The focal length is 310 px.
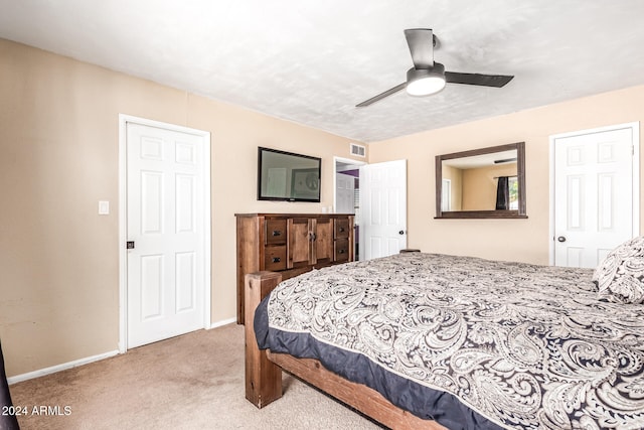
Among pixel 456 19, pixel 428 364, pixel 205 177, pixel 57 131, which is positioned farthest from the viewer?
pixel 205 177

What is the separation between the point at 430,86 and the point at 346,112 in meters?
1.73

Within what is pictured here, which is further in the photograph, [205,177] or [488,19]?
[205,177]

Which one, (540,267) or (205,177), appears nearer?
(540,267)

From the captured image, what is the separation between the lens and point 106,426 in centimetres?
170

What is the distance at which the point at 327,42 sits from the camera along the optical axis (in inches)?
87.1

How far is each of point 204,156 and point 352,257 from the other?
223 centimetres

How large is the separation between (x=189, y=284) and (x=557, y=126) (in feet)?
14.3

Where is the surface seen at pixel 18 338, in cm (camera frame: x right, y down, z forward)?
(-218, 89, 219)

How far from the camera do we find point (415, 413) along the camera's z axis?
1092 millimetres

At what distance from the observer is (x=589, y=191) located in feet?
10.5

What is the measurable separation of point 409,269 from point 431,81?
4.08ft

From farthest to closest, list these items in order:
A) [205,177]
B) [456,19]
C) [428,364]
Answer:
[205,177] → [456,19] → [428,364]

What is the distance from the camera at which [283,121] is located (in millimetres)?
3949

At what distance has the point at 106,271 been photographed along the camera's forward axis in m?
2.58

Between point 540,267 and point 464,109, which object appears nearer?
point 540,267

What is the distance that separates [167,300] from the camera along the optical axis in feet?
9.81

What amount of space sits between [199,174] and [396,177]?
2.88 meters

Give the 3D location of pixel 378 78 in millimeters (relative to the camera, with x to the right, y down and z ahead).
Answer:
(516, -1243, 2773)

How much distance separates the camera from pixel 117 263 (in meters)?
2.64

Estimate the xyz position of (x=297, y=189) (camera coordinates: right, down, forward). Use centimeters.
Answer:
(-33, -33, 406)

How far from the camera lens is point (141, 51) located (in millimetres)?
2320

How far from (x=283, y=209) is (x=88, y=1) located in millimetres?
2621
